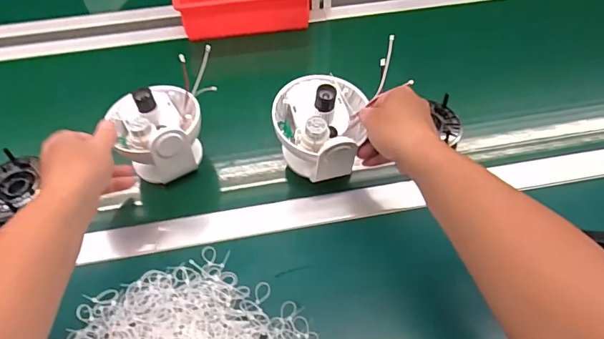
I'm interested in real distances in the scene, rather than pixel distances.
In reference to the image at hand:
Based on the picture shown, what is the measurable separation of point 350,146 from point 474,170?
0.472 feet

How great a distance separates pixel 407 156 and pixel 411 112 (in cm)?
5.1

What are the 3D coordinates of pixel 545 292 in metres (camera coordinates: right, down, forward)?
(0.170, 0.086, 0.297)

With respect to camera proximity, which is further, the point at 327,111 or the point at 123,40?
the point at 123,40

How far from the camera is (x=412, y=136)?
39.2cm

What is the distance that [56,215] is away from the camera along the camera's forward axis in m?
0.364

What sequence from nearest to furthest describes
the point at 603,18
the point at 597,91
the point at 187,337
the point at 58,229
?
the point at 58,229 → the point at 187,337 → the point at 597,91 → the point at 603,18

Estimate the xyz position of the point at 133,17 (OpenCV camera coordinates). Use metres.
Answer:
(-0.332, -0.300, 0.840)

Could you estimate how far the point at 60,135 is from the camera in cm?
44.1

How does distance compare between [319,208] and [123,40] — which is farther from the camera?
[123,40]

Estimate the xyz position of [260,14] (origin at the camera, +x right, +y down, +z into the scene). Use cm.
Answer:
(-7.1, -26.7, 73.5)

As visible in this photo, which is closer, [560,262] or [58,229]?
[560,262]

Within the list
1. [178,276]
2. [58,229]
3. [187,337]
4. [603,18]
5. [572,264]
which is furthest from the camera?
[603,18]

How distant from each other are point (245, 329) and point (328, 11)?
616 mm

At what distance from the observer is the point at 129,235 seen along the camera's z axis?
23.02 inches

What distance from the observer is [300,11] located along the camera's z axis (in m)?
0.735

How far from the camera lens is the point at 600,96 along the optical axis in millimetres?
673

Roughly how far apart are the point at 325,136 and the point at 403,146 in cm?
10.1

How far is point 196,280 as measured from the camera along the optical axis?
462 millimetres

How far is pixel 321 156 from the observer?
0.469 m

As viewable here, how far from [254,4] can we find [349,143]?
38.6cm

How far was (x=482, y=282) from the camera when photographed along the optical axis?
342 millimetres

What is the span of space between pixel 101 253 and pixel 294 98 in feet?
1.061
